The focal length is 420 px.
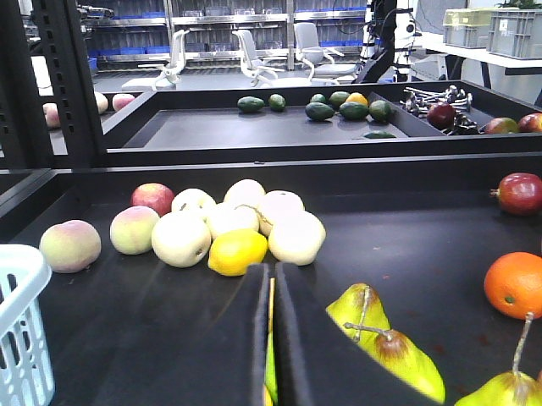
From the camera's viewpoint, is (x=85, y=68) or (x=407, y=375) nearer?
(x=407, y=375)

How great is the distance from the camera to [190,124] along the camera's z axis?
1397 millimetres

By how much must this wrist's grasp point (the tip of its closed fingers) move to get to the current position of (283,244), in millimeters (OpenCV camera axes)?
(20, 48, 481)

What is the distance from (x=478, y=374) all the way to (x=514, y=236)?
13.03 inches

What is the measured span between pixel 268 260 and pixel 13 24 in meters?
0.667

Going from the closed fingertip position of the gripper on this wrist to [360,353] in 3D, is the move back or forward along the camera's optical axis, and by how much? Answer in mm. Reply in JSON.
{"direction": "back", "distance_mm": 45}

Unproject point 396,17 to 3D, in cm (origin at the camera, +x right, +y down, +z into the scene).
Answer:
(68.5, -93.5, 227.2)

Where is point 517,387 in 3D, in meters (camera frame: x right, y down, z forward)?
(0.185, 0.148, 0.316)

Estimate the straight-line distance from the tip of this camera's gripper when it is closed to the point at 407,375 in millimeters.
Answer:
297

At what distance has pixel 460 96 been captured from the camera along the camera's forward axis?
1.509 m

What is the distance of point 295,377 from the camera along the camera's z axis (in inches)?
2.68

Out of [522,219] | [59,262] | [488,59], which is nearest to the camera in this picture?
[59,262]

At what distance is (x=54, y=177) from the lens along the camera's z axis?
82.1cm

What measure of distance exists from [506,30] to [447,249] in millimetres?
2063

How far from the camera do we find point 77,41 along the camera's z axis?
813mm

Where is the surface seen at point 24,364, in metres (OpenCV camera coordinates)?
(-0.209, 0.149, 0.361)

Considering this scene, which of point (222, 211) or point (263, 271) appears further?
point (222, 211)

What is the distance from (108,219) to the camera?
79.8cm

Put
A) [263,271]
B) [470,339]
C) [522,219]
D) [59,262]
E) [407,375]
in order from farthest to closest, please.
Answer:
[522,219] > [59,262] > [470,339] > [407,375] > [263,271]

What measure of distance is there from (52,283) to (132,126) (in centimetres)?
73.3

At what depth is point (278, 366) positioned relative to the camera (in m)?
0.091

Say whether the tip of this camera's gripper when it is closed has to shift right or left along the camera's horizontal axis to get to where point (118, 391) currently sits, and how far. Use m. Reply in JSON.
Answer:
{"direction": "left", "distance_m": 0.155}

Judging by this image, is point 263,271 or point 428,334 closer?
point 263,271

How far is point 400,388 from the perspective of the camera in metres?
0.064

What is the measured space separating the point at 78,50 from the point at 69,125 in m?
0.146

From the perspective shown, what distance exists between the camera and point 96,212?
0.826 m

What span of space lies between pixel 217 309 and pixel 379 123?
0.991m
